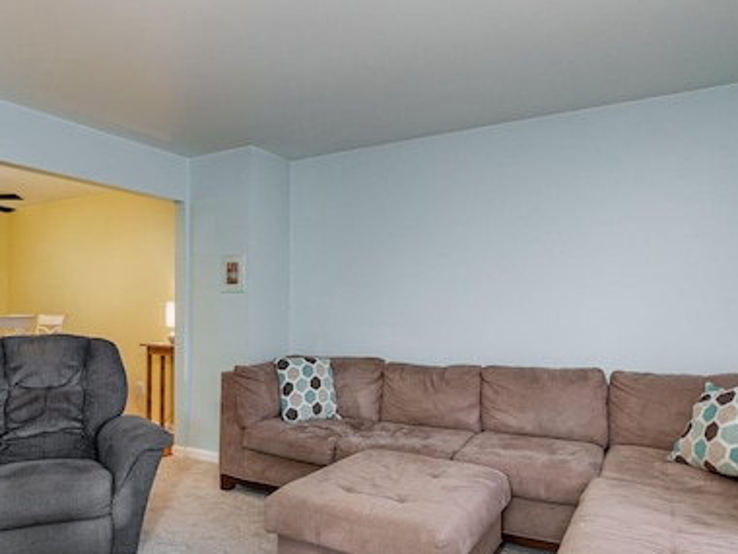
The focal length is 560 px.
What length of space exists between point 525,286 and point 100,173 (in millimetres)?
2936

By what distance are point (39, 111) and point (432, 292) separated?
9.24ft

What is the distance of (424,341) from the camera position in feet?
13.4

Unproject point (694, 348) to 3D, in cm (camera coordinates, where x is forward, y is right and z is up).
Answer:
(341, 180, -42)

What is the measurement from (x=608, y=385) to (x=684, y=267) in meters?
0.79

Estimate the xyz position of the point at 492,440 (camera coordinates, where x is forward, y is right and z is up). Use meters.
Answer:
(3.20, 0.67, -0.92)

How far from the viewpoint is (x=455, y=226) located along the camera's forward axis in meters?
4.04

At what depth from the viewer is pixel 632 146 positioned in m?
3.60

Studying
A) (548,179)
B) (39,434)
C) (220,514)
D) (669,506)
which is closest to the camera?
(669,506)

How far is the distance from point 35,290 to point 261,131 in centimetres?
434

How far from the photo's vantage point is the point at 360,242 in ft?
14.3

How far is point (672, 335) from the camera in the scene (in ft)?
11.3

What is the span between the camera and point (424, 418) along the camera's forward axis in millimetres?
3614

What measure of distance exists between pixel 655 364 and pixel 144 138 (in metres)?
3.58

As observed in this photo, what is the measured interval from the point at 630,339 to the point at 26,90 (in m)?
3.75

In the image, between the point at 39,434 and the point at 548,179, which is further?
the point at 548,179

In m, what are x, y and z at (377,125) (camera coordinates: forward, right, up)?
(3.85, 0.04, 0.99)

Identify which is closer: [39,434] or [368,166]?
[39,434]

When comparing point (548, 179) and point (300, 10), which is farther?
point (548, 179)

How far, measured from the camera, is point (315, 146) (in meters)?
4.29

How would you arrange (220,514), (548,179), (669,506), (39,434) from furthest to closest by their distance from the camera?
(548,179), (220,514), (39,434), (669,506)

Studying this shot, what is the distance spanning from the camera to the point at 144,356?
555 cm

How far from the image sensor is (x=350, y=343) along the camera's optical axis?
433cm
